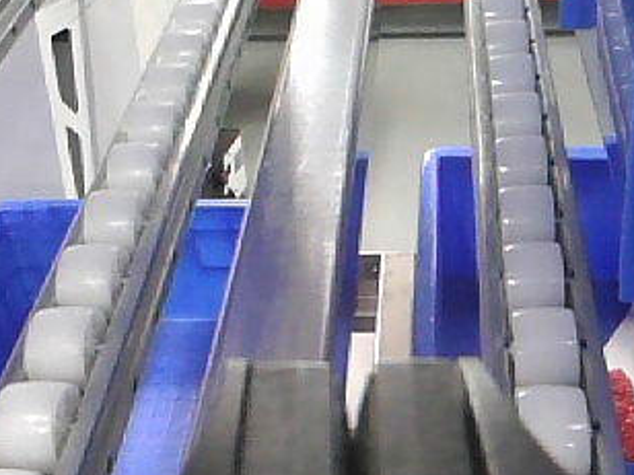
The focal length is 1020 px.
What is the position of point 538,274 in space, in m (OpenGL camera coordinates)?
(0.087, -0.014, -0.400)

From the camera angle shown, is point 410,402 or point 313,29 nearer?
point 410,402

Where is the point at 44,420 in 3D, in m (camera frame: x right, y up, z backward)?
(-0.088, -0.059, -0.341)

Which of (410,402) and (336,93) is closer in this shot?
(410,402)

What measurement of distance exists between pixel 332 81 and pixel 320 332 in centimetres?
18.0

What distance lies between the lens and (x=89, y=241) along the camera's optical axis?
420 mm

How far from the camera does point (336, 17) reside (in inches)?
20.94

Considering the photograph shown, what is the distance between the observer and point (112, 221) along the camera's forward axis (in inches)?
16.74

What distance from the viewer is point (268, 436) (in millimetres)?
100

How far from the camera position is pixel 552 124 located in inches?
19.31

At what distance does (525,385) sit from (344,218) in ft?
0.286

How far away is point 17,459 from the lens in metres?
0.335

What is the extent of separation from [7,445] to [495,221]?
0.698 ft

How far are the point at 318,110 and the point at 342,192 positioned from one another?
75 millimetres

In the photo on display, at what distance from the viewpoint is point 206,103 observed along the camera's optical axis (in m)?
0.515

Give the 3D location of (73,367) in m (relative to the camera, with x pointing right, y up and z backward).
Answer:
(-0.085, -0.045, -0.363)

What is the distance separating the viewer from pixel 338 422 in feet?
0.335

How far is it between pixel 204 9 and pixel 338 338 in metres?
0.292

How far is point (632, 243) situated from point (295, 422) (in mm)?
251

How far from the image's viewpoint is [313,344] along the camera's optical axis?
0.322 m
